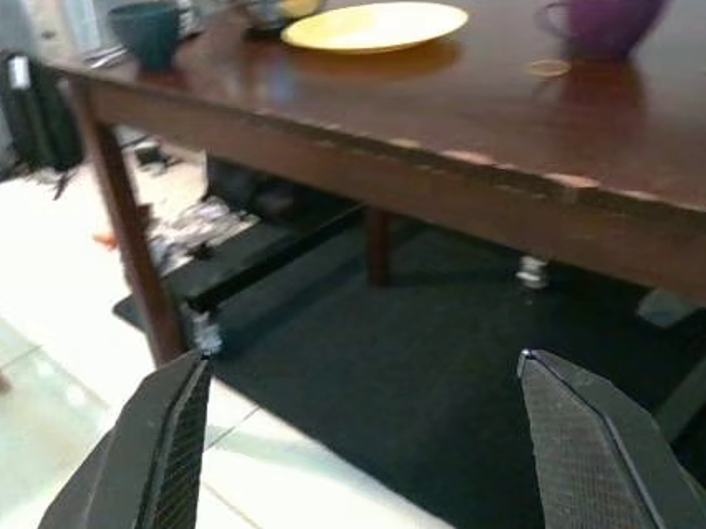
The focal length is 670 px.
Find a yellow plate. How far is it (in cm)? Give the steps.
Position in the image: (380, 27)
Endpoints: (282, 36), (465, 20)
Size in pixels = √((465 - 282)² + (36 - 20)²) = 184 px
Actual size ≈ 20.8 cm
Depth = focal length × actual size / size in pixels = 670 × 20.8 / 184 = 75.7 cm
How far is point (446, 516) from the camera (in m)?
0.950
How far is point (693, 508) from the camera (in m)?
0.072
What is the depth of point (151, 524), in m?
0.071
